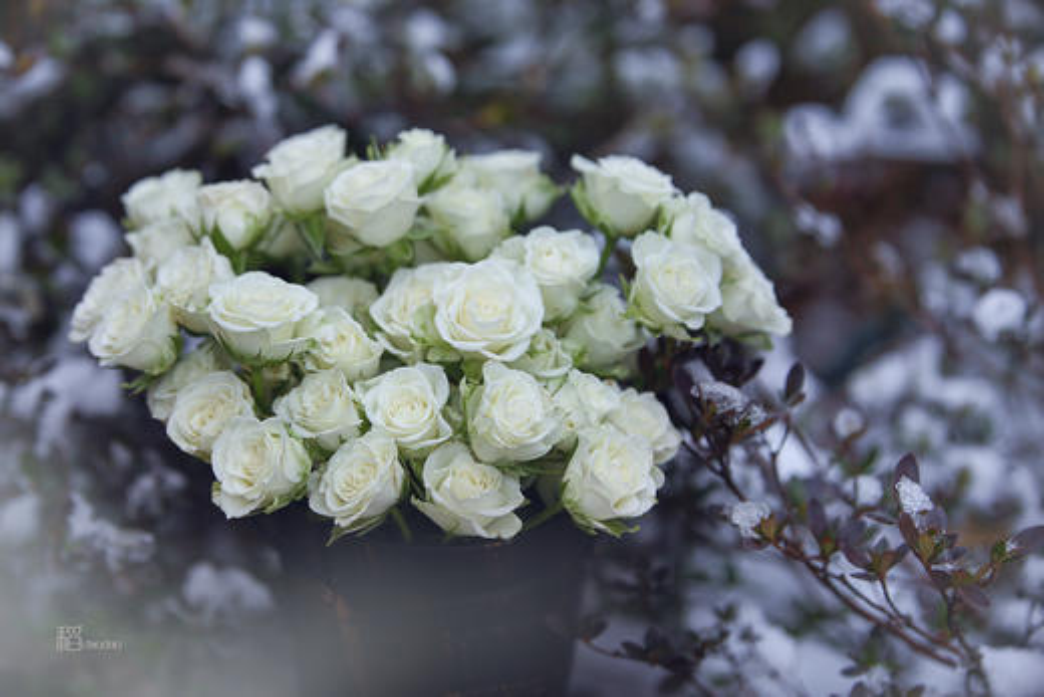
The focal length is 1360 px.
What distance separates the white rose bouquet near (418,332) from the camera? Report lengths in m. 0.608
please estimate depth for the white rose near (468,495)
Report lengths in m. 0.569
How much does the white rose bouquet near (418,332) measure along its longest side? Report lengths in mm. 323
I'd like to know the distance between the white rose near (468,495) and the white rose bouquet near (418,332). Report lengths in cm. 8.2
